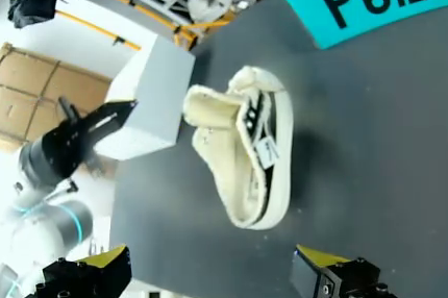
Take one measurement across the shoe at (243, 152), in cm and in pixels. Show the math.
Actual span: about 12.4 cm
Edge pixels: (209, 165), (292, 134)
Span in pixels = sqrt((292 - 209)^2 + (165 - 134)^2) = 89 px
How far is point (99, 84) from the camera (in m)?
1.51
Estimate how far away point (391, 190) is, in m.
0.19
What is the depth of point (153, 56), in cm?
50.0
